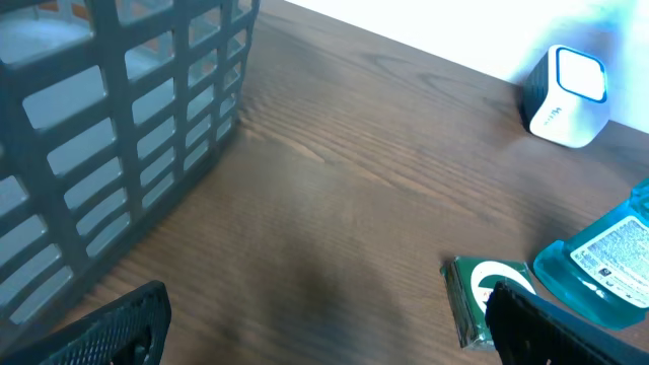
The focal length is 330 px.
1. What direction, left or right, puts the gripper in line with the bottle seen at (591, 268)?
Right
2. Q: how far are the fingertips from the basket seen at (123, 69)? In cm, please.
Around 10.7 cm
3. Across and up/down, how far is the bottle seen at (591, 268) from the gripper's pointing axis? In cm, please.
20.4 cm right, then 9.7 cm down
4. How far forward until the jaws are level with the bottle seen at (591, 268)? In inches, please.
Around 5.0 in
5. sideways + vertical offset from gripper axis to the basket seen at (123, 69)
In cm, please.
7.3 cm left, then 5.7 cm up
